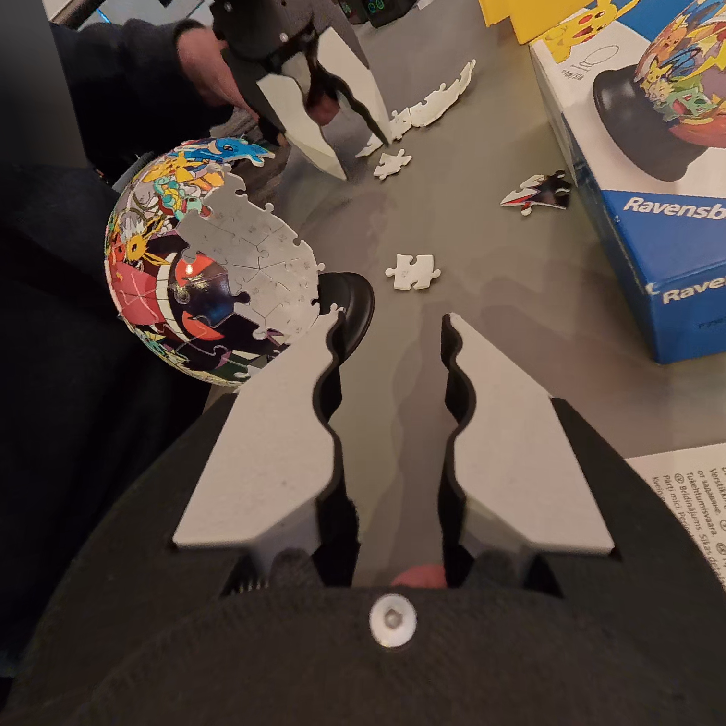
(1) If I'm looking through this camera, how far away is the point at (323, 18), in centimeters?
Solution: 29.7cm.
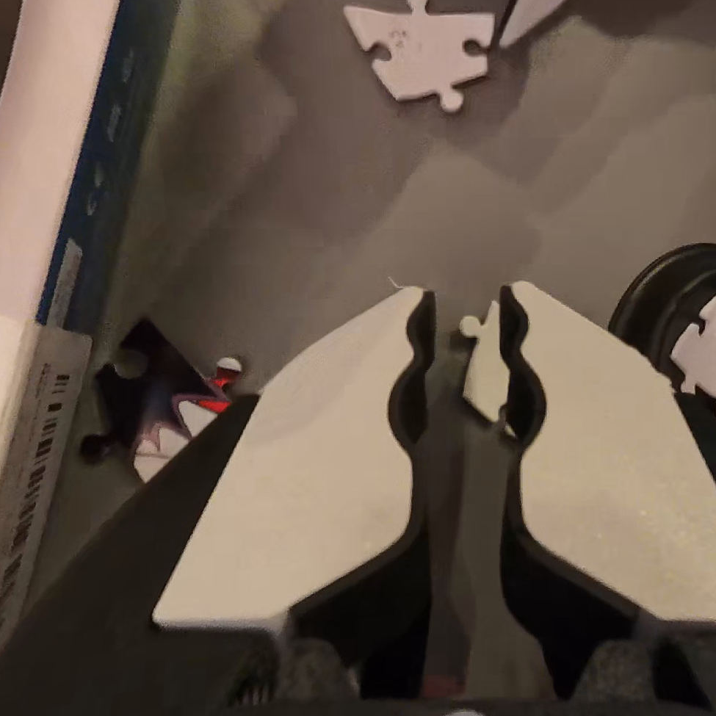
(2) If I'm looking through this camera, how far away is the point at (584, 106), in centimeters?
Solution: 16.6cm.
